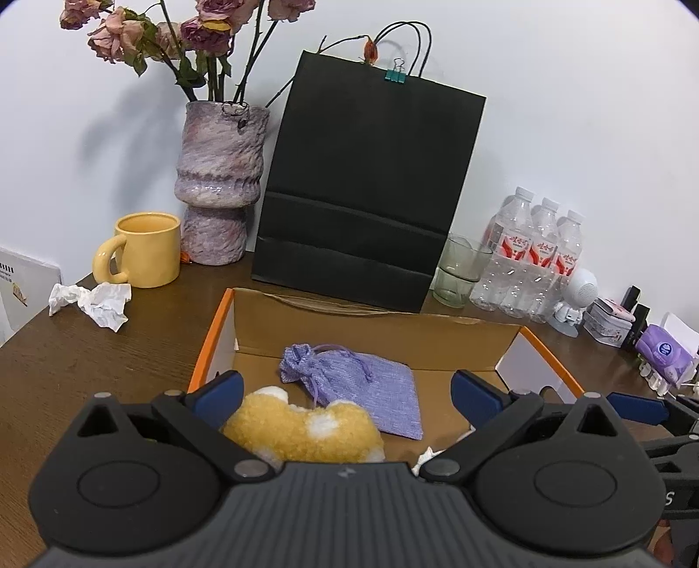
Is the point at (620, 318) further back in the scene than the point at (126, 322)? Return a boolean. true
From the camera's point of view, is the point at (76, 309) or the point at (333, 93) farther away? My answer is the point at (333, 93).
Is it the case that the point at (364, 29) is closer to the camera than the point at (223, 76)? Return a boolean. false
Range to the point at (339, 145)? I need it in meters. Roughly 0.392 m from the viewpoint.
